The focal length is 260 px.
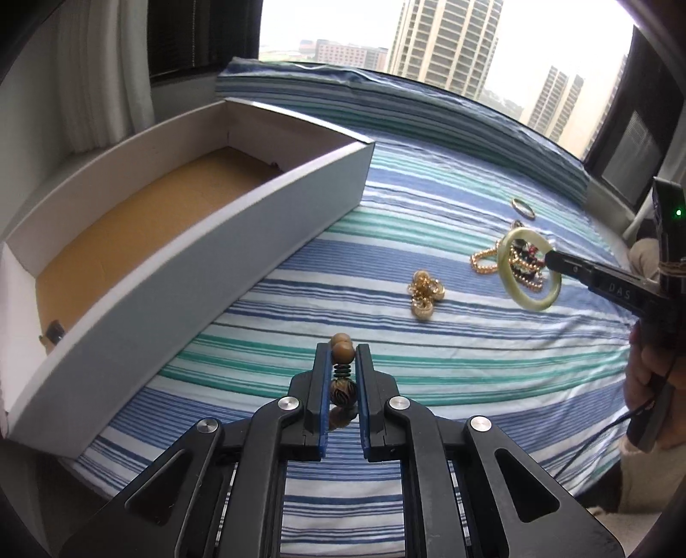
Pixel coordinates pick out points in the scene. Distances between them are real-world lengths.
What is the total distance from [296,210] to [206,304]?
120 mm

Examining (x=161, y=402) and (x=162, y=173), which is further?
(x=162, y=173)

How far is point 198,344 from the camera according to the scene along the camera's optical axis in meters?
0.212

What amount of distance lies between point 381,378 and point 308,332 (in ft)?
0.506

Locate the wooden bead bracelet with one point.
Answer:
(343, 374)

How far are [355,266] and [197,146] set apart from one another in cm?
36.1

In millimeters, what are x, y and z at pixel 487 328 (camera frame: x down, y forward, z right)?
(50, 269, 168)

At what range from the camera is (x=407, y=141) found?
0.538 metres

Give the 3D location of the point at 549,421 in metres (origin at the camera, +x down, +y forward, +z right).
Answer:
(0.157, 0.202, 0.238)

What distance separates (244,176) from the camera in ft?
1.206

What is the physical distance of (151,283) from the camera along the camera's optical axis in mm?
142

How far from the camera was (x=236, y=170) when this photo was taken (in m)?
0.376

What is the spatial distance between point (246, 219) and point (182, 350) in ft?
0.435

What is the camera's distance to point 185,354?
20.4 cm

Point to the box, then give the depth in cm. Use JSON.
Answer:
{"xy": [240, 232], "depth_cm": 19.6}

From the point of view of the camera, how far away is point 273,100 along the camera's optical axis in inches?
20.21

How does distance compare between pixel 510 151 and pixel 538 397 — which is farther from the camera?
pixel 510 151

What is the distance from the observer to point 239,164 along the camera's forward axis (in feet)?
1.275

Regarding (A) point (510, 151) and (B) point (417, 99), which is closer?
(B) point (417, 99)
